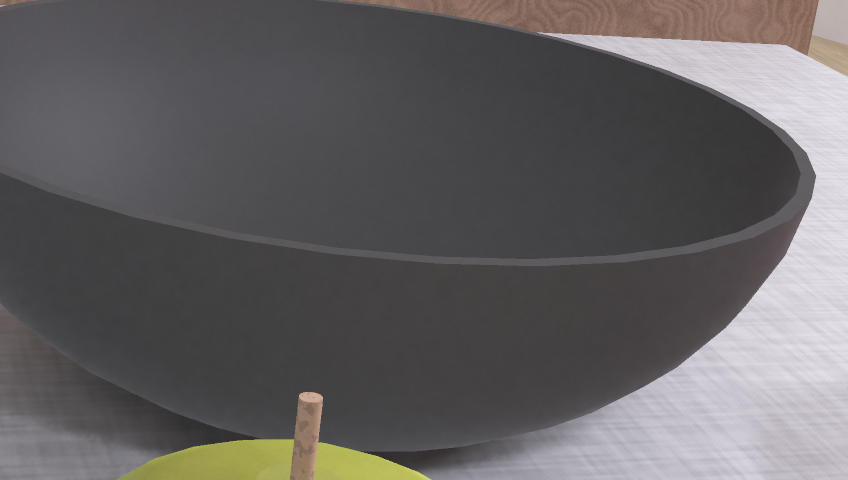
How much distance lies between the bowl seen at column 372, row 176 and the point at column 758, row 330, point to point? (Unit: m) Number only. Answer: 0.10
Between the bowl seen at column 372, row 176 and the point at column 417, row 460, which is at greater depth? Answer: bowl seen at column 372, row 176
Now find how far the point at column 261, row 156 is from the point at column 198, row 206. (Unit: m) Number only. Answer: 0.02
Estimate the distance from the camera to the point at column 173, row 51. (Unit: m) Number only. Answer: 0.41
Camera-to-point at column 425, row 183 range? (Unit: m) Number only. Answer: 0.42
